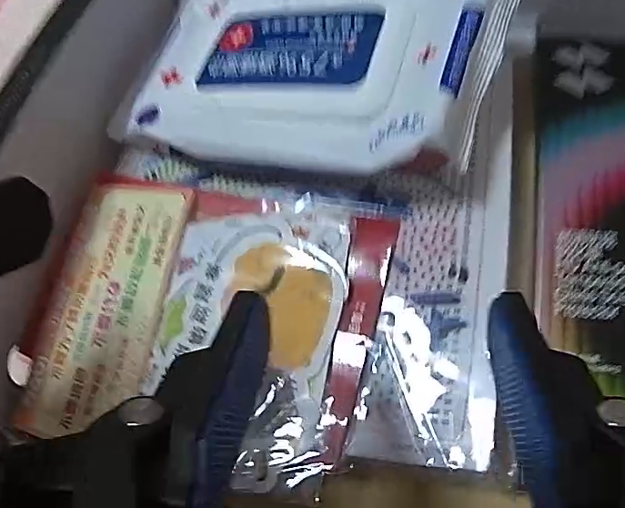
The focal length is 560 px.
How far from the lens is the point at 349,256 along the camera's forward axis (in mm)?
194

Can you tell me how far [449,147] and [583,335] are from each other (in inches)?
2.94

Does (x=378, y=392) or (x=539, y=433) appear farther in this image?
(x=378, y=392)

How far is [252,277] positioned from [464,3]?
129 millimetres

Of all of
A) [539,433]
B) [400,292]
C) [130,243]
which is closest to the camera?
[539,433]

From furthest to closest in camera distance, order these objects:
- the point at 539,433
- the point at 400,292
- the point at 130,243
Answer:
the point at 130,243 → the point at 400,292 → the point at 539,433

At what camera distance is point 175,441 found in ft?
0.265

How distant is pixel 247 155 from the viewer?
0.205 metres

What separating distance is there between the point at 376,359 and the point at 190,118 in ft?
0.388

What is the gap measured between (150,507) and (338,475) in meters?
0.117

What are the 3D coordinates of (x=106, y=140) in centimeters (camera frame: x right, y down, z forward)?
(-9.6, -4.9, 24.3)

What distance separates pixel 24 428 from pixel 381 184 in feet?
0.550

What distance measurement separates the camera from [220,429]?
89 mm

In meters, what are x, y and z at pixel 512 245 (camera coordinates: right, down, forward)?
(0.067, -0.002, 0.181)

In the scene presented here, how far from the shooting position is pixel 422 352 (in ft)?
0.575

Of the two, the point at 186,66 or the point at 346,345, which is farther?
the point at 186,66

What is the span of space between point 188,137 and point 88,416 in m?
0.114

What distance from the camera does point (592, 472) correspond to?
68mm

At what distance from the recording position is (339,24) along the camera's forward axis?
211mm

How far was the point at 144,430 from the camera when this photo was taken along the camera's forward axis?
8.1cm

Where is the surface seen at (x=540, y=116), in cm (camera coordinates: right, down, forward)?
(8.8, -5.2, 19.8)

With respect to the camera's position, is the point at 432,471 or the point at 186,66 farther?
the point at 186,66

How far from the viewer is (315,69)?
0.667 ft
